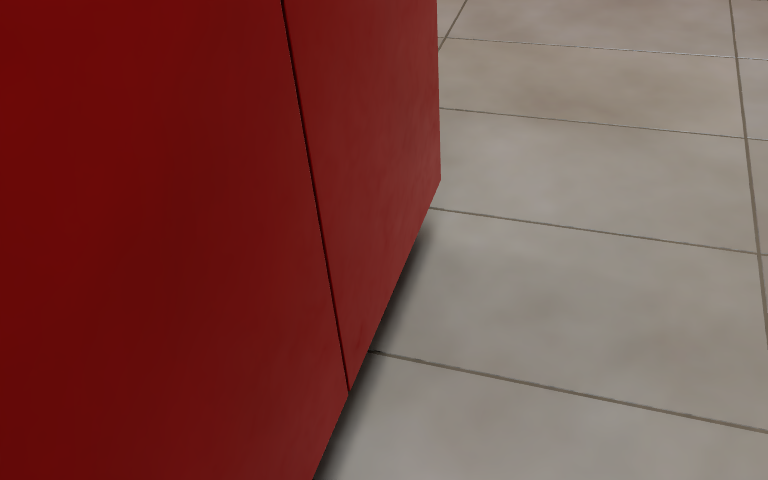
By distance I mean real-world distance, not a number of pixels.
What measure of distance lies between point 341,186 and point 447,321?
385 mm

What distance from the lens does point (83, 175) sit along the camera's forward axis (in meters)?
0.312

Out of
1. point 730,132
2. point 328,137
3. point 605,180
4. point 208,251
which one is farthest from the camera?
point 730,132

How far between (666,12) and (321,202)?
54.15 inches

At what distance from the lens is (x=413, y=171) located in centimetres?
86.8

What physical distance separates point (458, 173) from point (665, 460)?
1.965 feet

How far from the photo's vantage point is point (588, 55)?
151.3 centimetres

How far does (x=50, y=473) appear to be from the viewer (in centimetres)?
32.0

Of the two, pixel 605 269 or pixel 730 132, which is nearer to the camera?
pixel 605 269

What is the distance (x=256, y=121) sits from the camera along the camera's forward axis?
459 mm

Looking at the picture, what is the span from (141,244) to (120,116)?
6.8cm

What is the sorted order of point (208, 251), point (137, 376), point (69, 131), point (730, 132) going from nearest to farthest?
point (69, 131)
point (137, 376)
point (208, 251)
point (730, 132)

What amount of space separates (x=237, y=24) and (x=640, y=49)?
1.305m

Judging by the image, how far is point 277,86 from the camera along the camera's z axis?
0.480 meters

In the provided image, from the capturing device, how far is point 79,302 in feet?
1.056

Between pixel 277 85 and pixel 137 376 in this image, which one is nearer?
pixel 137 376

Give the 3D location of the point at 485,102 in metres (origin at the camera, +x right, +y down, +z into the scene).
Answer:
(0.203, -0.275, 1.394)

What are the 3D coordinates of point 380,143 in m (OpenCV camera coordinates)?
(-0.004, -0.100, 0.722)

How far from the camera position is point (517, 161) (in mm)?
1232

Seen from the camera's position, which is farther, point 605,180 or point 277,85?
point 605,180

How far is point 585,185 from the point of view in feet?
3.823

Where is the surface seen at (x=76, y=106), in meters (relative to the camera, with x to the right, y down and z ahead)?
(-0.133, -0.058, 0.302)

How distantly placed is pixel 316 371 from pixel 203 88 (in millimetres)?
324
